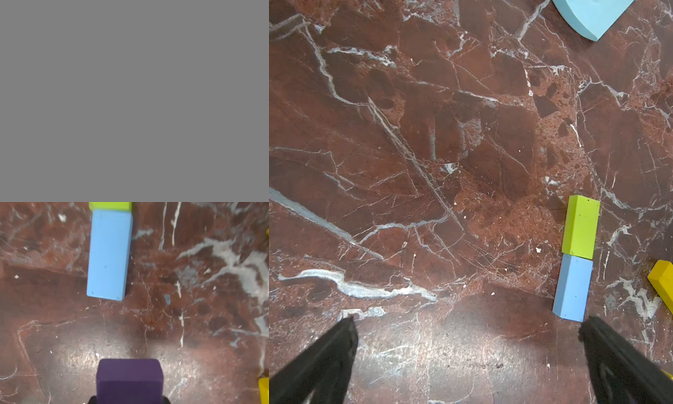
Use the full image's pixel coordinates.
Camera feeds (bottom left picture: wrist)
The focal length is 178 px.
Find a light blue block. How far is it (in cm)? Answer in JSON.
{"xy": [108, 256], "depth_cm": 13.2}
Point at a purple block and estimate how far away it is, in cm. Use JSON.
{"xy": [129, 378], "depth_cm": 7.7}
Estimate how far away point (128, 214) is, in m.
0.127
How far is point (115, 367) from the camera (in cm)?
8.2
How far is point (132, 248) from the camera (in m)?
0.144
